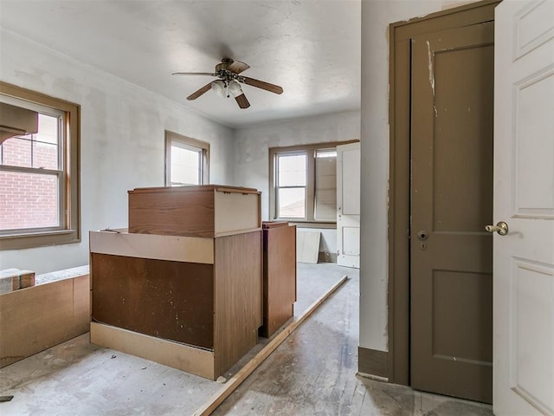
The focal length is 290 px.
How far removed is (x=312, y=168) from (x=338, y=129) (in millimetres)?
877

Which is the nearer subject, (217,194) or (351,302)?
(217,194)

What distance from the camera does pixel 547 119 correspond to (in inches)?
47.8

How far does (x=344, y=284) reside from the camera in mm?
3941

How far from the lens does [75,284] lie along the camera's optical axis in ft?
7.77

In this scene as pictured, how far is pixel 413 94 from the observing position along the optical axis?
1.69 metres

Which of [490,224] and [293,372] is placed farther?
[293,372]

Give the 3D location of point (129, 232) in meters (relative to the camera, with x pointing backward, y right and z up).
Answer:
(-2.01, -1.01, -0.17)

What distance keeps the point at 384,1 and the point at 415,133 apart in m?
0.83

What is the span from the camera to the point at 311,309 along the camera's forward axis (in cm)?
291

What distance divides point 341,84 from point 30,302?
4.11 metres

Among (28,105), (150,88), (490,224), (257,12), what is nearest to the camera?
(490,224)

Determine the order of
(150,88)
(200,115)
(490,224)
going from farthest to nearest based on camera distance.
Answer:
1. (200,115)
2. (150,88)
3. (490,224)

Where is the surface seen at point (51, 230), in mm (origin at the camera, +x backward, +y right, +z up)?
(-3209, -2473, -242)

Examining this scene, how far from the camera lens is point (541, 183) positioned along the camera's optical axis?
1.23 metres

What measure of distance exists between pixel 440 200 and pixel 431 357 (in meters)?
0.89

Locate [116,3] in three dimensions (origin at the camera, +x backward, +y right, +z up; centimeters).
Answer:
(-238, -131, 166)

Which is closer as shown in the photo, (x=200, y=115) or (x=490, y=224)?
(x=490, y=224)

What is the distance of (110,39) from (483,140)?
335cm

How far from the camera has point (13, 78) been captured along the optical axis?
9.30 feet

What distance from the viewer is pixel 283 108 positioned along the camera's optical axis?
5.16m

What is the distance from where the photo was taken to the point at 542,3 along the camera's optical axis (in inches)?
47.6

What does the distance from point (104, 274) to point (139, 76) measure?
2.78 metres
